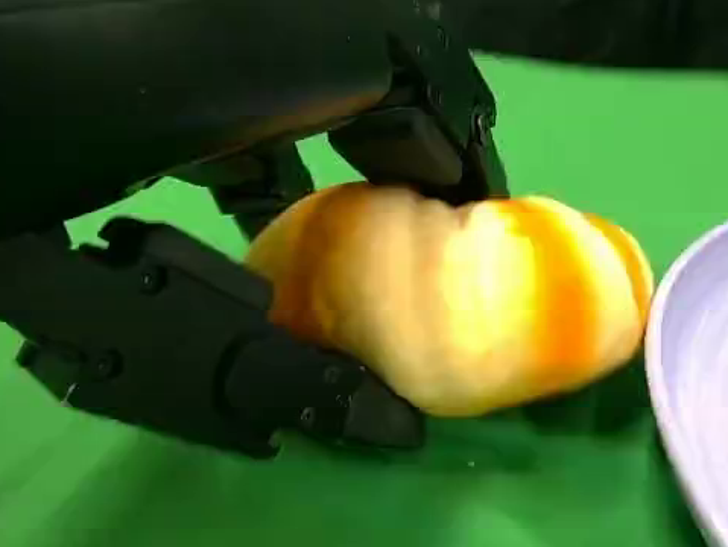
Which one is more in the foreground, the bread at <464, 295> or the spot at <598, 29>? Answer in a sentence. That's the bread at <464, 295>.
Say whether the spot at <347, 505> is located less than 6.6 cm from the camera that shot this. no
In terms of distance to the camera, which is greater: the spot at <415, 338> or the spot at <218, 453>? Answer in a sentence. That would be the spot at <218, 453>.
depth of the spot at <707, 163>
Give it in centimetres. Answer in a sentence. It's about 25.0 cm away.
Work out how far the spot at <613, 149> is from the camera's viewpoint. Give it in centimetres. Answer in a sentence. The camera is 27.3 cm from the spot at <613, 149>.
